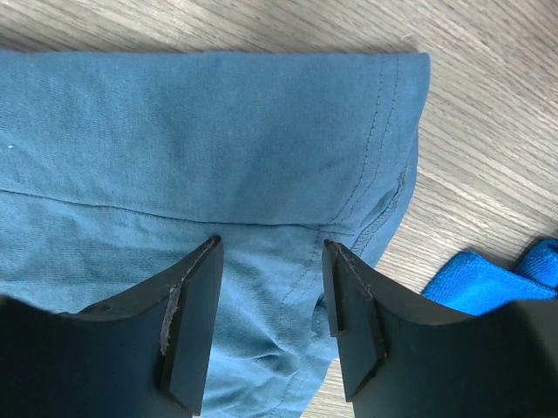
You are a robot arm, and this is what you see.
**Question:** the depth at the spot at [467, 155]?
**Answer:** Looks like 6.3 inches.

**Question:** From the viewpoint of this shot, is the spot at [384, 194] under 10 inches away? Reply YES or NO.
**Answer:** YES.

**Question:** Depth estimate for the spot at [494, 70], please.
**Answer:** Approximately 5.6 inches.

**Question:** What distance is the spot at [1, 272] from the camera at?
**Answer:** 5.4 inches, roughly.

**Question:** Find the depth of the spot at [374, 111].
**Answer:** I'd estimate 5.2 inches.

**Question:** Quick one: the spot at [17, 151] nearer the lens than the spot at [432, 87]? Reply YES or NO.
**Answer:** YES.

**Question:** Report the point-to-point distance between the spot at [432, 87] and the spot at [494, 70].
**Answer:** Estimated: 1.1 inches.

